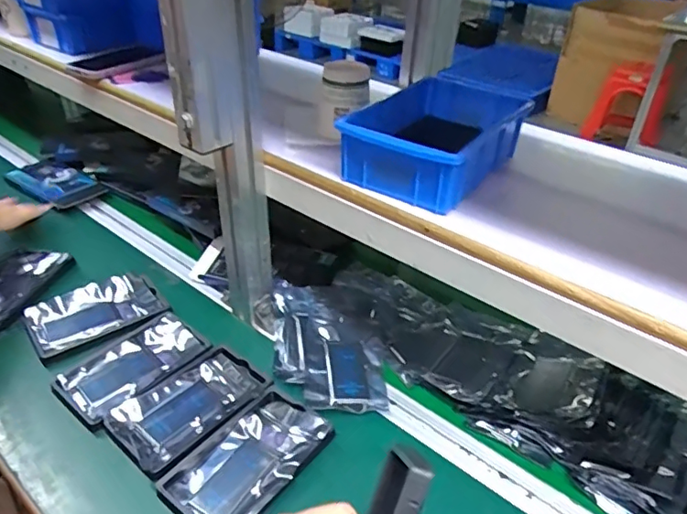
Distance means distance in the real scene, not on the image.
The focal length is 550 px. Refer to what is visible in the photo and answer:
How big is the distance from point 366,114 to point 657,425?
42.4 cm

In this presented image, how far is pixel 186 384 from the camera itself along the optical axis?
2.015 ft

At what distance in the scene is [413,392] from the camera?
626mm

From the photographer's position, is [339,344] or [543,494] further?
[339,344]

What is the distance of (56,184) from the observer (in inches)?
37.75

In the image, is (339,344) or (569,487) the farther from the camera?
(339,344)

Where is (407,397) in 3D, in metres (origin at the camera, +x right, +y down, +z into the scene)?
(0.072, 0.159, 0.622)

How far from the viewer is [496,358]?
2.108 feet

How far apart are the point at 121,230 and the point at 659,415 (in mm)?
820

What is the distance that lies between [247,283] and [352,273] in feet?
0.546

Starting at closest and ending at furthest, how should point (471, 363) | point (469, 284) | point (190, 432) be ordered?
point (469, 284) < point (190, 432) < point (471, 363)

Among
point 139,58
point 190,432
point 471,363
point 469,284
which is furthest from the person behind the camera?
point 139,58

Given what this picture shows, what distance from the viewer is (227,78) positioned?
531 mm

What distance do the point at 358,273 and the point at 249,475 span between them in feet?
1.128

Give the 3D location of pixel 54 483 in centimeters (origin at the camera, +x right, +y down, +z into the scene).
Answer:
(-27.3, 21.4, 51.8)

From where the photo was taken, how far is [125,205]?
0.936 m

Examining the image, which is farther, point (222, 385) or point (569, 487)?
point (222, 385)

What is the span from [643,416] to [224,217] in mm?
489

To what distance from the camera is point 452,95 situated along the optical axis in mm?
646

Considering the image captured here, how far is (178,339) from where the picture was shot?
670 mm

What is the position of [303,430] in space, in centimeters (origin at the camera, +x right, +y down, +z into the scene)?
(-4.1, 17.7, 56.0)

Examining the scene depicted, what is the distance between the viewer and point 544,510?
525mm

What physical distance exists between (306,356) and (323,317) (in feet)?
0.220
